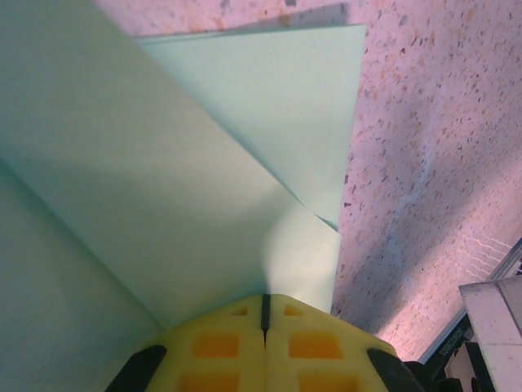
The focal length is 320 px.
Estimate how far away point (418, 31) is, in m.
0.093
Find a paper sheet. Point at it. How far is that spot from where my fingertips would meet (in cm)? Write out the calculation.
Where the fingertips would meet: at (265, 312), depth ≈ 9.3 cm
Paper sheet: at (174, 207), depth ≈ 6.3 cm
Ahead = object depth − fingertip depth = 6.3 − 9.3 = -3.0 cm
Right of the fingertips ≈ -1.8 cm
Down from the fingertips ≈ -3.2 cm
Straight-line distance = √(ahead² + right² + down²) = √((-3.0)² + (-1.8)² + (-3.2)²) = 4.7 cm
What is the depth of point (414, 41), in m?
0.094
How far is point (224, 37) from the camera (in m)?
0.056
